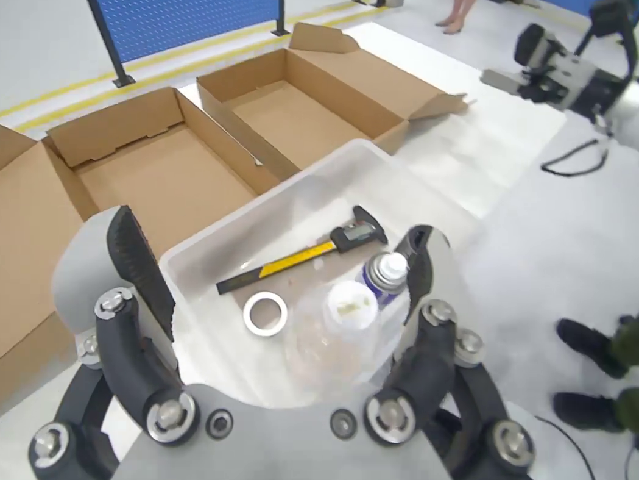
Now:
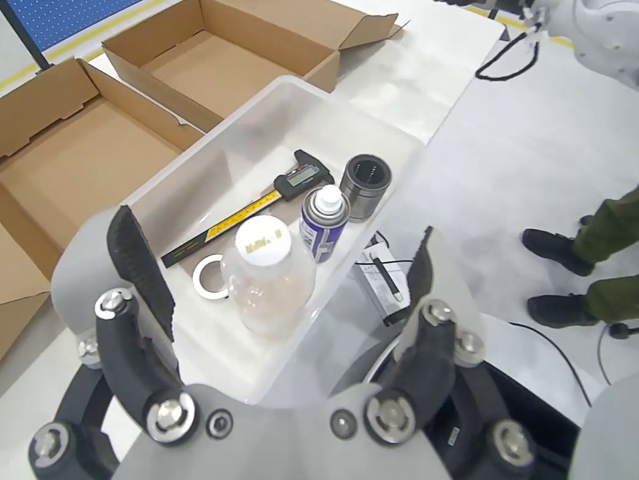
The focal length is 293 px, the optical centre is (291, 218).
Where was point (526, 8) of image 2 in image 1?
[598, 116]
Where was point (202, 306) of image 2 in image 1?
[247, 339]
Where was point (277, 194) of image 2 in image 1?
[332, 244]
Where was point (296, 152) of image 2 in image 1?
[355, 208]
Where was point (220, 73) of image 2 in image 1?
[293, 120]
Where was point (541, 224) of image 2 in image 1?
[579, 317]
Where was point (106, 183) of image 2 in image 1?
[177, 203]
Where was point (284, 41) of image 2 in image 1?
[357, 103]
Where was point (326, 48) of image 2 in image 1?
[397, 116]
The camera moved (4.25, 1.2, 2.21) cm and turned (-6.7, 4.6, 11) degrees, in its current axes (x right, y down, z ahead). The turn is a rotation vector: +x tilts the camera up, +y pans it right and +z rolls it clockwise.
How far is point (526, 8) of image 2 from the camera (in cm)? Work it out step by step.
Same point in image 1: (598, 116)
Lens distortion: too large to triangulate
Depth by eye ≈ 30.4 cm
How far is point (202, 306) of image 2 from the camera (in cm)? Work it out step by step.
Same point in image 1: (247, 339)
Lens distortion: small
With the camera's turn undone = (247, 339) rotated by (6.7, -4.6, -11) degrees = (245, 310)
Shift in x = 245 − 202 = 43 px
Pixels from centre = 245 − 291 = -46 px
Depth = (focal length × move right − pixels from centre × move ahead) / shift = (293 × 4.25 − (-46) × 2.21) / 43 = (1245.25 − (-101.66)) / 43 = 1346.91 / 43 = 31.3 cm
